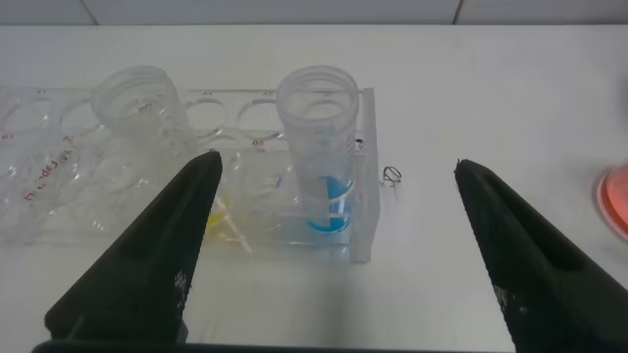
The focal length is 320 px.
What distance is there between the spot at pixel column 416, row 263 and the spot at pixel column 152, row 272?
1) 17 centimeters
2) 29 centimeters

1

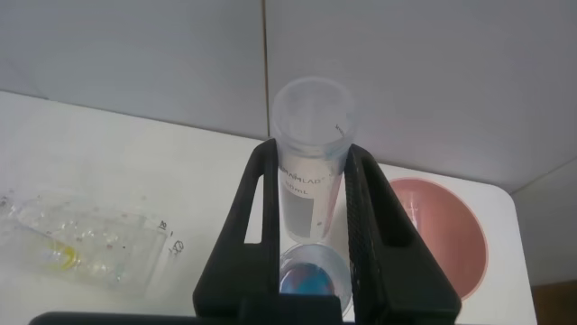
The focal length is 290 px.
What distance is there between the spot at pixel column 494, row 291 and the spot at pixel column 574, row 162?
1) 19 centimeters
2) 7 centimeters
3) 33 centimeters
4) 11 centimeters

1

